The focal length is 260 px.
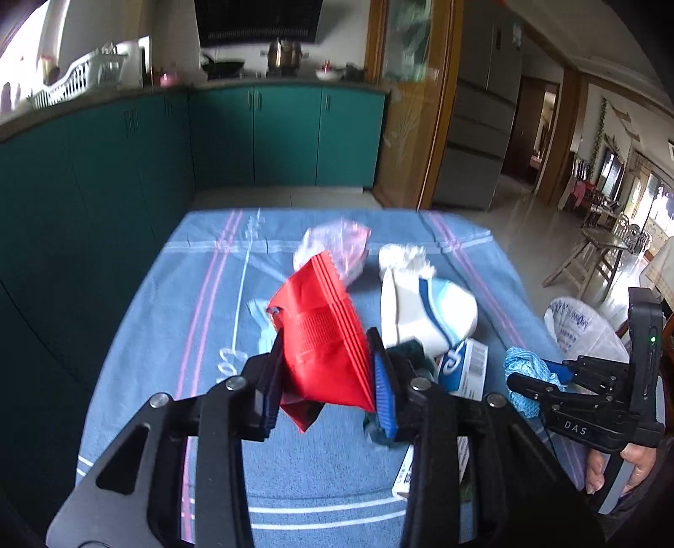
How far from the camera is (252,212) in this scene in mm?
418

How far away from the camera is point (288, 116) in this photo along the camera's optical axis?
54.46 inches

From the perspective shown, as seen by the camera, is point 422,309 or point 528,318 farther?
point 528,318

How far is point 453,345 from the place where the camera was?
0.663 feet

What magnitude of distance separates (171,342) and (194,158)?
1.610 m

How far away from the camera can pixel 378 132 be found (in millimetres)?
1541

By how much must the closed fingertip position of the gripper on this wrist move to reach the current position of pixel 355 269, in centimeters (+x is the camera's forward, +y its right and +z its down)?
(14.1, 3.1, -3.7)

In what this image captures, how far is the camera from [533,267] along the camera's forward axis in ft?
4.232

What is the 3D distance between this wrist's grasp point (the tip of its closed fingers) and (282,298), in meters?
0.033

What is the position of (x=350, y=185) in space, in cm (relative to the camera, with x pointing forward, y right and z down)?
(177.3, 17.2, -60.6)

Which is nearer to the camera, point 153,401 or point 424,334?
point 153,401

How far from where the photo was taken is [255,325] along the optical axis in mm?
239

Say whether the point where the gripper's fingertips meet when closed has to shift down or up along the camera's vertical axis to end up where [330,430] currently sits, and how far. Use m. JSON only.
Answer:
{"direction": "down", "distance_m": 0.083}

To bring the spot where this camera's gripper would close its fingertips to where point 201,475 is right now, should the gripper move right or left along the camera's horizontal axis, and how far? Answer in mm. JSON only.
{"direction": "left", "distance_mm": 28}

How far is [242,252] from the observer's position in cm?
32.8

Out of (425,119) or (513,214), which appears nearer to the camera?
(425,119)

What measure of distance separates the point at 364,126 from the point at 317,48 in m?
0.839

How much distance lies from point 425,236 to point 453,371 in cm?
26.7

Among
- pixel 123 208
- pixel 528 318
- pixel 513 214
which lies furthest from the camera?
pixel 513 214

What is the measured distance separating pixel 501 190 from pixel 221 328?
3.416 meters

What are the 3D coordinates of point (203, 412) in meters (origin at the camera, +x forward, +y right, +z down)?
(0.060, -0.035, 0.040)

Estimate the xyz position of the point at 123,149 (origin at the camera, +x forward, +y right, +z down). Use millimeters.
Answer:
(630, -723, -432)

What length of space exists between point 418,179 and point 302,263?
116.3cm

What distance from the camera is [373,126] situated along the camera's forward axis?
1506 millimetres

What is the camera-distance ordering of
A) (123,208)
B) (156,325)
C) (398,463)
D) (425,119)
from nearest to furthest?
(398,463) → (156,325) → (123,208) → (425,119)

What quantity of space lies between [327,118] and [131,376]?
1653 millimetres

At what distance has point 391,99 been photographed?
1.367 metres
